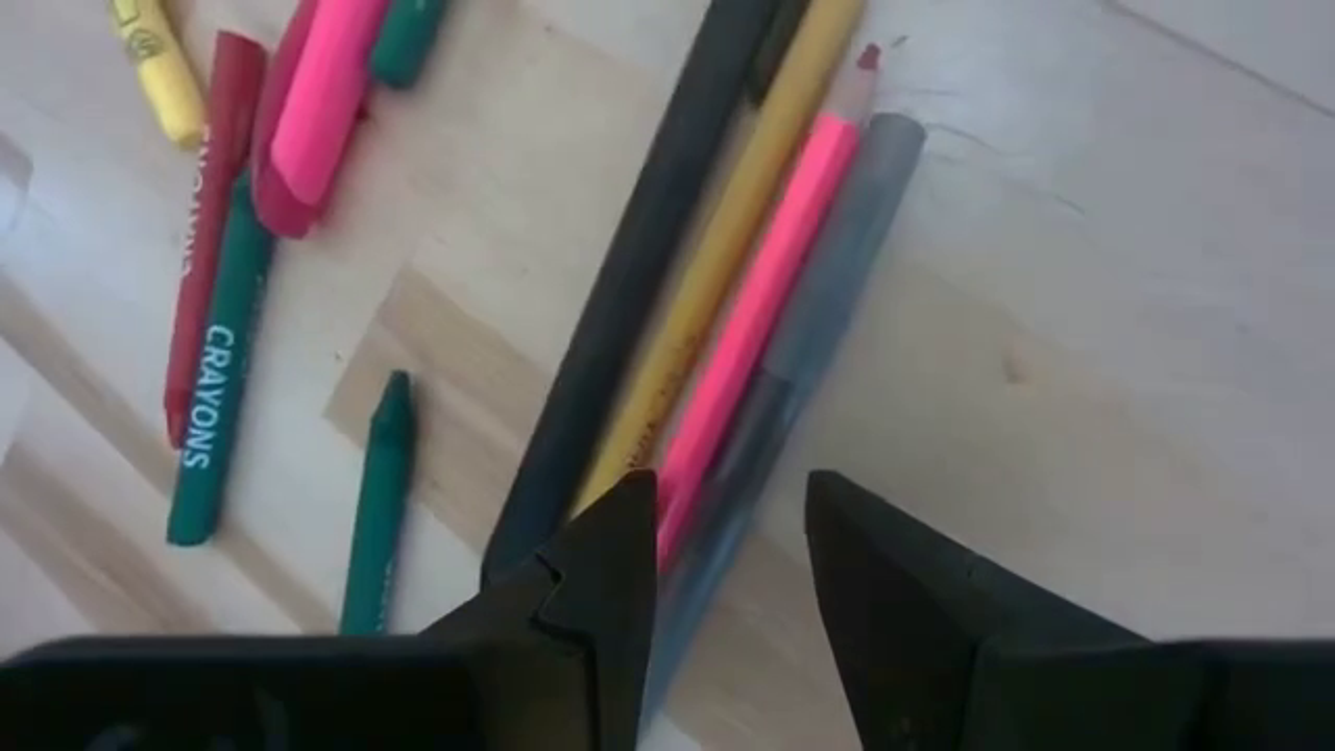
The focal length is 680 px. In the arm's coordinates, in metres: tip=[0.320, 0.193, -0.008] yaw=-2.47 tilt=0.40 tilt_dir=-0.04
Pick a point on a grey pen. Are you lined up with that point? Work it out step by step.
Grey pen: pixel (835, 293)
Where the gripper would land: (741, 491)
Offset right in the picture ~ 0.015 m
Offset up in the picture ~ 0.033 m
Picture right, in the arm's axes = (cos(yaw), sin(yaw)) = (cos(-2.47), sin(-2.47)) = (-0.783, -0.622)
Picture up, in the arm's axes = (-sin(yaw), cos(yaw)) = (0.622, -0.783)
Move = offset right * picture right + offset up * picture up = 0.015 * (-0.783, -0.622) + 0.033 * (0.622, -0.783) = (0.009, -0.035) m
Goal = tip + move = (0.320, 0.193) + (0.009, -0.035) = (0.329, 0.158) m
Distance to move = sqrt(0.009**2 + (-0.035)**2) = 0.036 m
Lined up (within 0.02 m)? 0.036 >= 0.02, so no
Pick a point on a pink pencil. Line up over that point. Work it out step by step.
Pink pencil: pixel (760, 332)
Where the gripper would land: (741, 491)
Offset right in the picture ~ 0.003 m
Offset up in the picture ~ 0.027 m
Picture right, in the arm's axes = (cos(yaw), sin(yaw)) = (cos(-2.47), sin(-2.47)) = (-0.783, -0.622)
Picture up, in the arm's axes = (-sin(yaw), cos(yaw)) = (0.622, -0.783)
Move = offset right * picture right + offset up * picture up = 0.003 * (-0.783, -0.622) + 0.027 * (0.622, -0.783) = (0.014, -0.023) m
Goal = tip + move = (0.320, 0.193) + (0.014, -0.023) = (0.334, 0.170) m
Distance to move = sqrt(0.014**2 + (-0.023)**2) = 0.027 m
Lined up already (within 0.02 m)? 0.027 >= 0.02, so no
